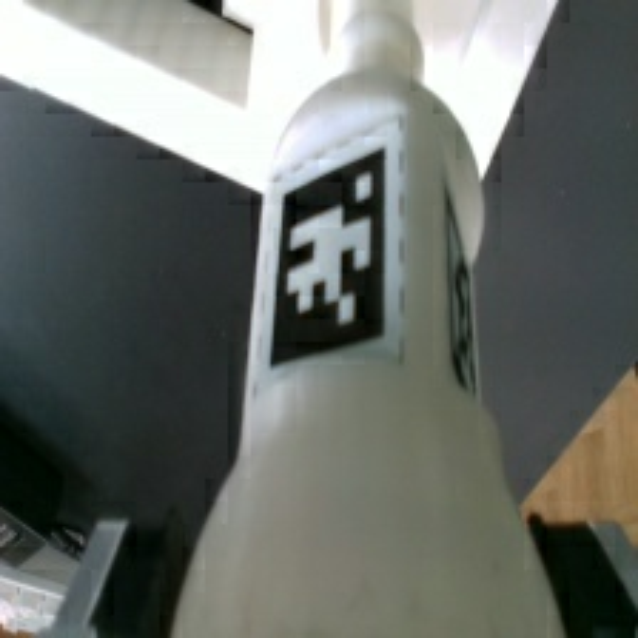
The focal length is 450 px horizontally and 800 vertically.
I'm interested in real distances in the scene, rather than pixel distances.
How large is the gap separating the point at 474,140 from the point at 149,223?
0.164 meters

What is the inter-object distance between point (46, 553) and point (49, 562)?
0.44 inches

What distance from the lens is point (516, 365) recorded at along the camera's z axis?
0.903 ft

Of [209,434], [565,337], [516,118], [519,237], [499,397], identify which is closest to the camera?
[516,118]

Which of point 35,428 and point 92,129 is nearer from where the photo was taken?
point 92,129

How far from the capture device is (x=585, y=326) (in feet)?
0.843

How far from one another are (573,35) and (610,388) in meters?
0.153

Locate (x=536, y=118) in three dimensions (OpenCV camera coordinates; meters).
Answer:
(0.095, -0.049, 0.201)

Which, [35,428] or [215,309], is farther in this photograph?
[35,428]

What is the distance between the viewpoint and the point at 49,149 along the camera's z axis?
0.724 feet

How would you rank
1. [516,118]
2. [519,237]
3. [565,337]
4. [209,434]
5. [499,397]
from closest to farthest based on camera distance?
[516,118], [519,237], [565,337], [499,397], [209,434]

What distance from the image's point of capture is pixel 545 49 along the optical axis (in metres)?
0.187

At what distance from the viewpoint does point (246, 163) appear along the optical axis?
0.590ft

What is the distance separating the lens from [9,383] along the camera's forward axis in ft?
1.009

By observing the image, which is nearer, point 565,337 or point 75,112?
point 75,112

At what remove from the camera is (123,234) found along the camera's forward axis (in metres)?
0.243

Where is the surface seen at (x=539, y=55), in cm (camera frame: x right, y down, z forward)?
(9.0, -6.1, 18.8)

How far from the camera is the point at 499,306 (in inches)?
9.97

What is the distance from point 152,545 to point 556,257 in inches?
8.58

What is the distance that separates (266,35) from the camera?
0.161 meters

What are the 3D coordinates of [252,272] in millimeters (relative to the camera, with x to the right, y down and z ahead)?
(-40, -13, 250)

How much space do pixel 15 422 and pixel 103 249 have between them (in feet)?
0.486

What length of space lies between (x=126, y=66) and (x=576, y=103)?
0.185 m
